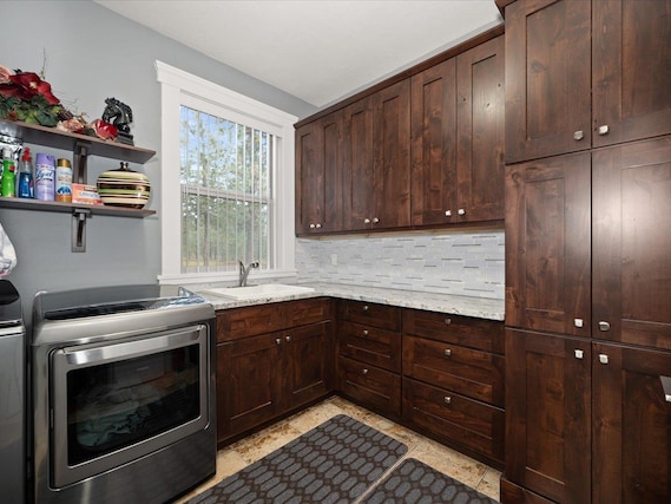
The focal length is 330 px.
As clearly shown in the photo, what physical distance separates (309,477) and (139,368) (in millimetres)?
1081

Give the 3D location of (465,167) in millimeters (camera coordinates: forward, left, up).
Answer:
(2115, -858, 558)

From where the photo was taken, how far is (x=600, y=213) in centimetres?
134

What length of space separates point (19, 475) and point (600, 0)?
3.00 meters

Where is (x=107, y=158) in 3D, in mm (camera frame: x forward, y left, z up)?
(2191, 1488, 610)

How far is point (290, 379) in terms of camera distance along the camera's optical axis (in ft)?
8.11

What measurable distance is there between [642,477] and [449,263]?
157cm

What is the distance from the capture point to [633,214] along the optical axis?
50.0 inches

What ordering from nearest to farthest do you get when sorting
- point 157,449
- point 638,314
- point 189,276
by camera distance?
point 638,314, point 157,449, point 189,276

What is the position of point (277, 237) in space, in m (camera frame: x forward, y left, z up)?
(3.31, 0.58, 0.14)

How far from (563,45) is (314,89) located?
2.29 m

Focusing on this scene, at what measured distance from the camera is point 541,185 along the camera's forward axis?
151 centimetres

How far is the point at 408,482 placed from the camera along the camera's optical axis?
5.86ft

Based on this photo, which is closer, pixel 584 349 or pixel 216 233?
pixel 584 349

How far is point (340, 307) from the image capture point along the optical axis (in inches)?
108

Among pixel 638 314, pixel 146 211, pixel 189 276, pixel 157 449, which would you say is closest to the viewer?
pixel 638 314

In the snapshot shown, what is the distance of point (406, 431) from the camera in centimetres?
228

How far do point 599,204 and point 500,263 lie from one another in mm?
979

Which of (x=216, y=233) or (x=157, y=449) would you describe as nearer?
(x=157, y=449)

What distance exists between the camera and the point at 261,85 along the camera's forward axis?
10.1 feet

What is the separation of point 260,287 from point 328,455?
1.47 m

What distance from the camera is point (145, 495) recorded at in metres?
1.58
